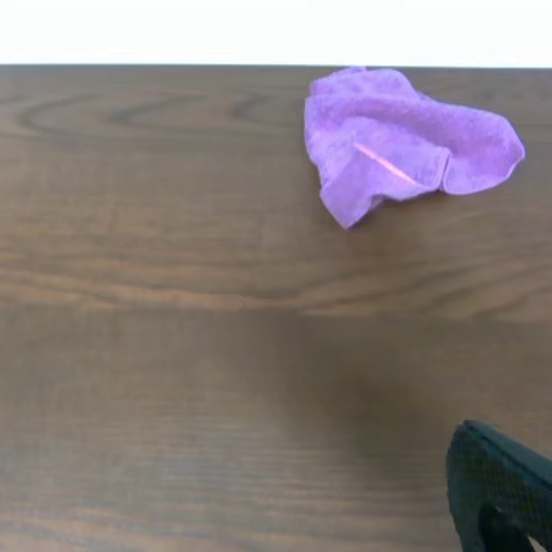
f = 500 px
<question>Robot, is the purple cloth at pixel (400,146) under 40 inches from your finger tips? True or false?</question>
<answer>true</answer>
